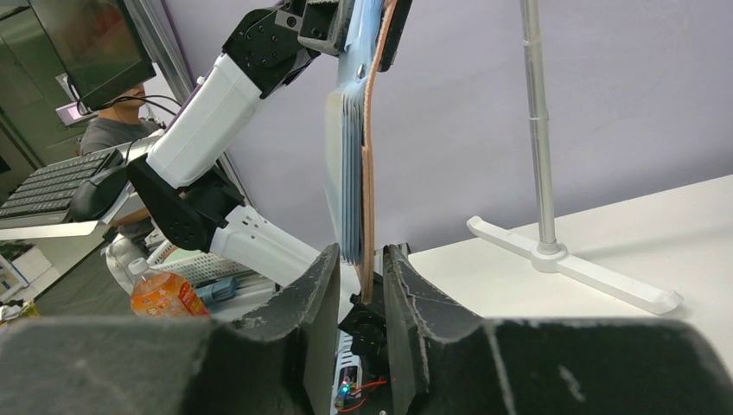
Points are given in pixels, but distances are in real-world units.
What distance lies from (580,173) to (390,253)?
723 mm

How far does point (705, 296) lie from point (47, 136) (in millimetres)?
5297

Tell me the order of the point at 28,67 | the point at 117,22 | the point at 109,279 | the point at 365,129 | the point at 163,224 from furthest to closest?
the point at 28,67 > the point at 109,279 > the point at 117,22 > the point at 163,224 > the point at 365,129

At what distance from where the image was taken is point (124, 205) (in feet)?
1.770

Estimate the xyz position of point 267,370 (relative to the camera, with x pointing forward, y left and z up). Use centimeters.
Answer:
(4.8, 1.3, -2.1)

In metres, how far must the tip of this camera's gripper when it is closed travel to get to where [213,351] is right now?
0.117

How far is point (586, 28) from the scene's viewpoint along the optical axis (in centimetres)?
60.6

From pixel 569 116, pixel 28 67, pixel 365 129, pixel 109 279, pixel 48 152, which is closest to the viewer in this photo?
pixel 365 129

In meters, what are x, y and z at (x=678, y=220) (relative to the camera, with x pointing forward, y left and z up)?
(0.616, -0.523, -0.019)

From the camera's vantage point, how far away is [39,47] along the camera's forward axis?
370.0cm

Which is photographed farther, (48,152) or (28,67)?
(48,152)

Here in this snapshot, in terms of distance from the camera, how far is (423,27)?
622 mm

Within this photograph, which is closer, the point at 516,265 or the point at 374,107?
the point at 516,265

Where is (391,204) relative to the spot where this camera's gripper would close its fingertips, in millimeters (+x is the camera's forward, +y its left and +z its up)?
(634, -59, 26)

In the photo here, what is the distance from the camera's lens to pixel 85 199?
0.508 m

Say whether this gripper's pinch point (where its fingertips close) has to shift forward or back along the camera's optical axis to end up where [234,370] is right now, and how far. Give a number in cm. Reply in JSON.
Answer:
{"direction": "back", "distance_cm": 11.2}

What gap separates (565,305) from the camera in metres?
0.544

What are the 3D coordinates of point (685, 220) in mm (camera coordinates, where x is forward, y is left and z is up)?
(610, -529, -18)

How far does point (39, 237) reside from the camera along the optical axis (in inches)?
21.43

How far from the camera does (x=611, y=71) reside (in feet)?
2.081

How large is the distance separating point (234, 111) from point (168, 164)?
11.0cm

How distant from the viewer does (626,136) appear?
683 millimetres

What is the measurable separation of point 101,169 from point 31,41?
4.520 m

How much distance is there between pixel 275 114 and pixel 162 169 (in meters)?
0.327

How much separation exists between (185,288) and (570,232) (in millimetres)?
732

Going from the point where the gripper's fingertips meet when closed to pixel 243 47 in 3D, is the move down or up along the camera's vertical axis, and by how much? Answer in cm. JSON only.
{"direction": "up", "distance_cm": 15.9}

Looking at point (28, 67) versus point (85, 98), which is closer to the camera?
point (85, 98)
